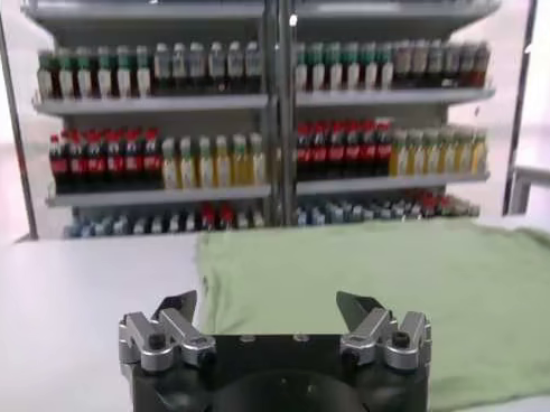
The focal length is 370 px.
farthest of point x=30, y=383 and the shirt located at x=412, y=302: the shirt located at x=412, y=302
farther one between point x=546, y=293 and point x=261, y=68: point x=261, y=68
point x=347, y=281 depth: 470 millimetres
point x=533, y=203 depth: 2516 millimetres
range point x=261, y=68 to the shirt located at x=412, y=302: 962 millimetres
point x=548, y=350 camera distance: 345 millimetres
